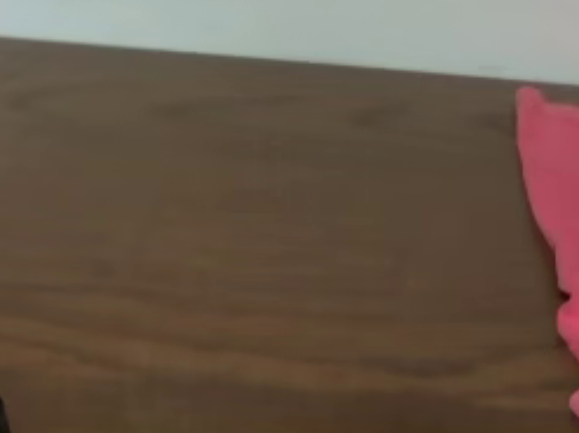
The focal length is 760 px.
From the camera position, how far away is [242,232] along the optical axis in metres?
0.42

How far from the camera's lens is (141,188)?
0.45 metres

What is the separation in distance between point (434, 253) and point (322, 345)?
9.3 cm

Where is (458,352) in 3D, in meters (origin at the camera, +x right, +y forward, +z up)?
(0.077, 0.344, -0.062)

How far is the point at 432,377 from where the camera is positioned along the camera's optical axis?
0.33 metres

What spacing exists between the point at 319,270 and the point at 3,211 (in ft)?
0.57

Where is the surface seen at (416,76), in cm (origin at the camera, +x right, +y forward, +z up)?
(10.1, 59.1, 11.2)

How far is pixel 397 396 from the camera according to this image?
12.71 inches

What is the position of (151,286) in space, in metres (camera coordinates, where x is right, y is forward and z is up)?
(-0.065, 0.380, -0.033)

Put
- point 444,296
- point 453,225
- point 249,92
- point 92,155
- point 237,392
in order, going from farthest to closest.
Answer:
point 249,92 > point 92,155 > point 453,225 > point 444,296 > point 237,392

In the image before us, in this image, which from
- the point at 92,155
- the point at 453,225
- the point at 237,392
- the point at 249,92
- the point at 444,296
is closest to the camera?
the point at 237,392

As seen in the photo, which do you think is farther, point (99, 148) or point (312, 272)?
point (99, 148)

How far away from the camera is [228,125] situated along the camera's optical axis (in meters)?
0.52

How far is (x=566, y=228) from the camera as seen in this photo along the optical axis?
420mm

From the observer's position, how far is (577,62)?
57.2cm

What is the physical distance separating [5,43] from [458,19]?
1.155 feet

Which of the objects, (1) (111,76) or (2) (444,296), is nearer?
(2) (444,296)

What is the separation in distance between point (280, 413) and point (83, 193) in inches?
7.64

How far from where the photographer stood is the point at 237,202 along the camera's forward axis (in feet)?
1.45

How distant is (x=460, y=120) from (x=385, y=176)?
101mm

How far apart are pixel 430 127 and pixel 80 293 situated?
263 millimetres

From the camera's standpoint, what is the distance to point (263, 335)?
1.159 feet

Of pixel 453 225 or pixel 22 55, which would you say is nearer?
pixel 453 225
